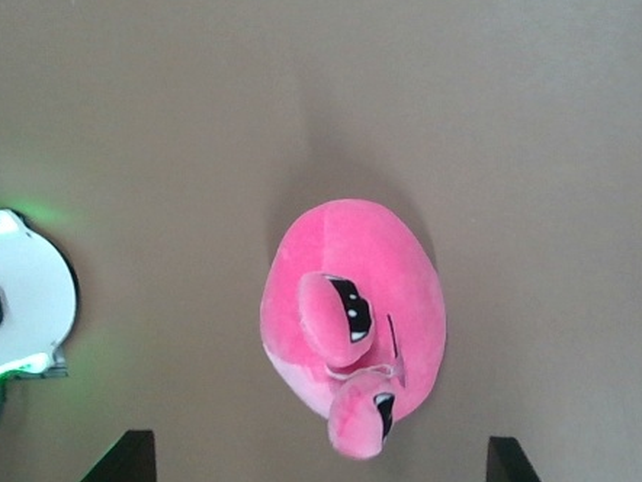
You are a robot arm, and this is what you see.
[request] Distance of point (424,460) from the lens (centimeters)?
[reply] 52.3 cm
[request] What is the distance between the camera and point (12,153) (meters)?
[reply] 0.637 m
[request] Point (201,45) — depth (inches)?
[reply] 21.3 in
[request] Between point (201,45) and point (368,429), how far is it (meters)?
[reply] 0.386 m
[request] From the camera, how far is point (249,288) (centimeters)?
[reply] 55.9 cm
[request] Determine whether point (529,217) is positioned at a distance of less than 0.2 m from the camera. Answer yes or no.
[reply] No
